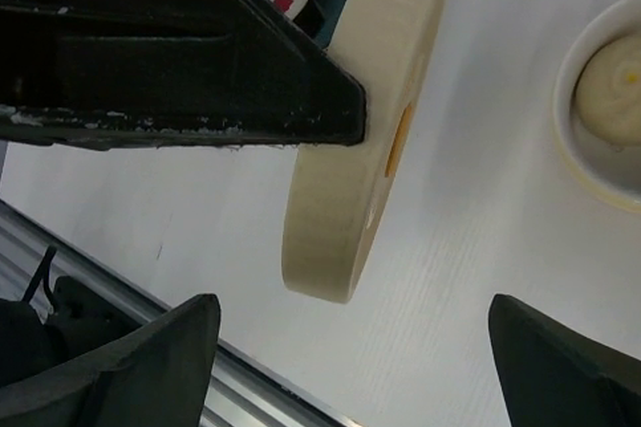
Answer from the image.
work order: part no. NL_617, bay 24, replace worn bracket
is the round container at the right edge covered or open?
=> it's open at the top.
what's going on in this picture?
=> dark gripper parts are over a white surface, with a cream-coloured object by the black jaw at the top, a round white container on the right and metal rails at the lower left.
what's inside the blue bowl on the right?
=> the bowl is white, not blue
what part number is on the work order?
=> NL_617
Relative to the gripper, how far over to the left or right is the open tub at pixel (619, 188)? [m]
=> 0.132 m right
